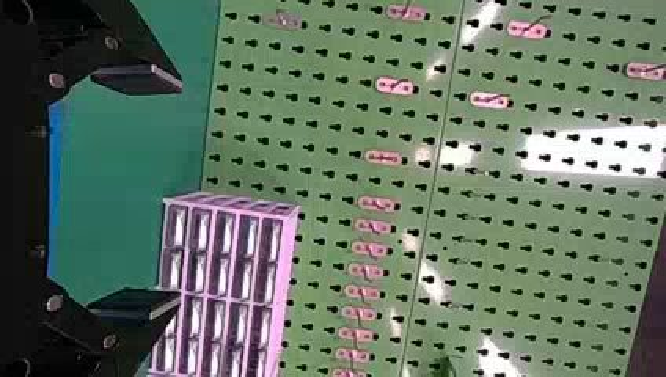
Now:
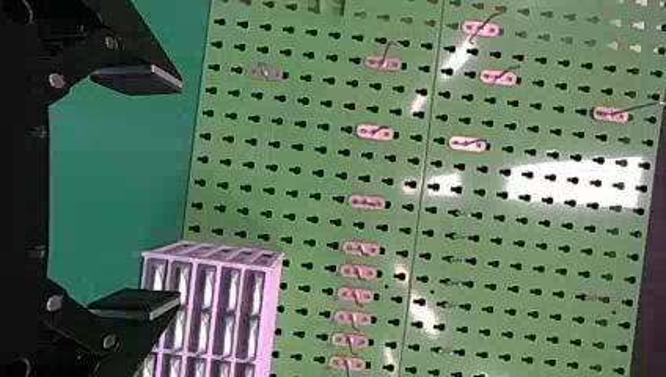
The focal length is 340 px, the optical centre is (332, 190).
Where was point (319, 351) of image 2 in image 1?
[332, 301]
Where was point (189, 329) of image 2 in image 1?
[209, 272]
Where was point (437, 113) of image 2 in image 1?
[459, 68]
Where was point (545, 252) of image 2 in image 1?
[562, 212]
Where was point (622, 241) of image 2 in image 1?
[642, 203]
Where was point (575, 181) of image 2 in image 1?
[599, 141]
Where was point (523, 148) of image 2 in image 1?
[548, 106]
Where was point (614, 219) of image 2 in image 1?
[636, 181]
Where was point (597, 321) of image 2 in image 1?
[608, 282]
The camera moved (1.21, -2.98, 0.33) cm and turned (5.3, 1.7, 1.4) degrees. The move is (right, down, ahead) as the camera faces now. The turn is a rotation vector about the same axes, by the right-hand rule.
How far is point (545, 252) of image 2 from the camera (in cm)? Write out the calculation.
Same point in image 1: (562, 212)
Lens distortion: small
With the camera's turn undone = (562, 212) rotated by (-5.3, -1.7, -1.4) degrees = (550, 238)
Disparity in y = 238 - 252 = -14 px
Pixels from centre = 238 - 190 = 48 px
Depth = (focal length * move down - pixels from centre * move ahead) / disparity = (340 * (-2.98) - 48 * 0.33) / (-14) = (-1013.2 - 15.84) / (-14) = -1029.04 / (-14) = 73.5 cm
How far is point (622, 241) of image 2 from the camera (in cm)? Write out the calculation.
Same point in image 1: (642, 203)
Lens distortion: small
With the camera's turn undone = (642, 203) rotated by (-5.3, -1.7, -1.4) degrees = (627, 227)
Disparity in y = 227 - 241 = -14 px
Pixels from centre = 227 - 190 = 37 px
Depth = (focal length * move down - pixels from centre * move ahead) / disparity = (340 * (-2.98) - 37 * 0.33) / (-14) = (-1013.2 - 12.21) / (-14) = -1025.41 / (-14) = 73.2 cm
